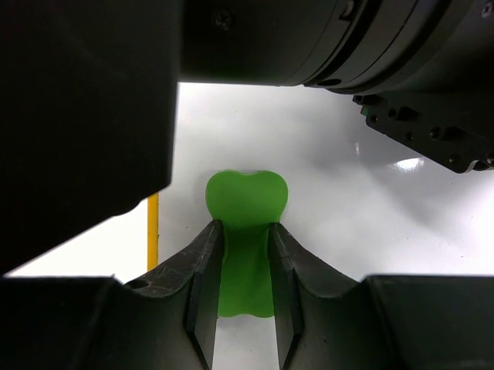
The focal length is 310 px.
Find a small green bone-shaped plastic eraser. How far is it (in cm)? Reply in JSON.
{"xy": [248, 202], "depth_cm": 14.1}
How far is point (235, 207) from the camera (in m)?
0.140
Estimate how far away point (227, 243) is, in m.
0.140
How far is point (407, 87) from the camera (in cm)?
8.4
